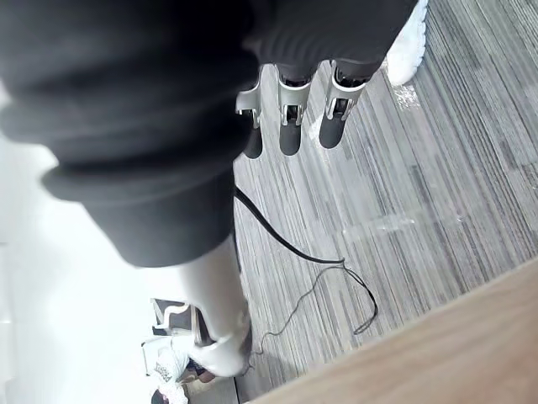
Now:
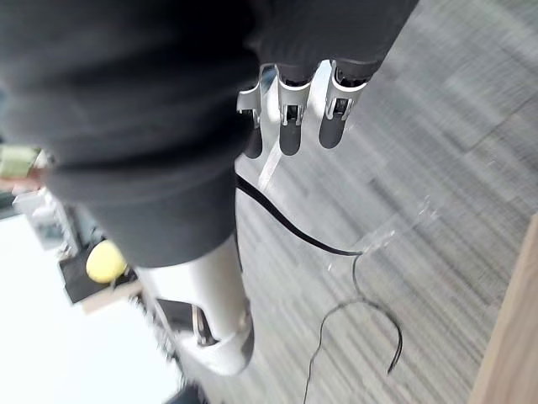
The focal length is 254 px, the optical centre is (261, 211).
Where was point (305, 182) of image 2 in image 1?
[352, 146]
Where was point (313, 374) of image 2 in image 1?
[299, 309]
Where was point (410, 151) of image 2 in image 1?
[464, 148]
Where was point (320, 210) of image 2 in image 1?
[356, 178]
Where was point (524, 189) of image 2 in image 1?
out of view
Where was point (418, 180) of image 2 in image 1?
[458, 180]
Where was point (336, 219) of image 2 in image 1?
[367, 191]
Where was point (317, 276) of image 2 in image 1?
[331, 235]
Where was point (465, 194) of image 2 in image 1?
[496, 209]
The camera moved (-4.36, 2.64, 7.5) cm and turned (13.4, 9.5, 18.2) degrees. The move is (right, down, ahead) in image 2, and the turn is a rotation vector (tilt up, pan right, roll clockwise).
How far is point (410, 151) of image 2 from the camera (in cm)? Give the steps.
In image 1: (464, 148)
Lens distortion: small
With the camera's turn undone = (464, 148) rotated by (-13.4, -9.5, -18.2) degrees = (379, 166)
Disparity in x = 379 - 410 = -31 px
Pixels from centre = 379 - 261 = 118 px
Depth = (focal length * move right - pixels from centre * move ahead) / disparity = (254 * (-4.36) - 118 * 7.5) / (-31) = (-1107.44 - 885) / (-31) = -1992.44 / (-31) = 64.3 cm
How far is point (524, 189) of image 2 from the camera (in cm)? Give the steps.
In image 1: out of view, so can't triangulate
Depth by eye ≈ 52.1 cm
